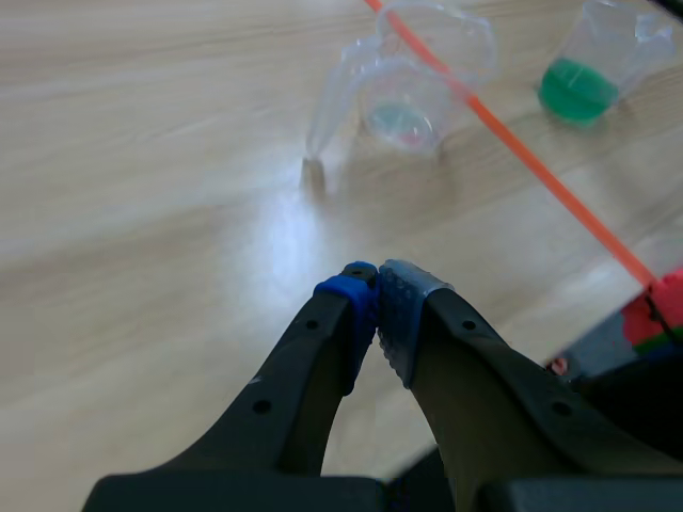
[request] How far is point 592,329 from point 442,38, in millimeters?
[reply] The distance is about 254mm.
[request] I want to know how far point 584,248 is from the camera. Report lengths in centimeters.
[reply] Point 584,248 sits about 34.9cm away.
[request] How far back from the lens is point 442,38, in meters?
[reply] Depth: 0.336m.
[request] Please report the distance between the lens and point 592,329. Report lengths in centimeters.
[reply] Point 592,329 sits about 30.8cm away.
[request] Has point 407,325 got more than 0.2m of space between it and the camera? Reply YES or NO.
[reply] NO
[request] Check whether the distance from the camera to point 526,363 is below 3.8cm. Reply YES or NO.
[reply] NO
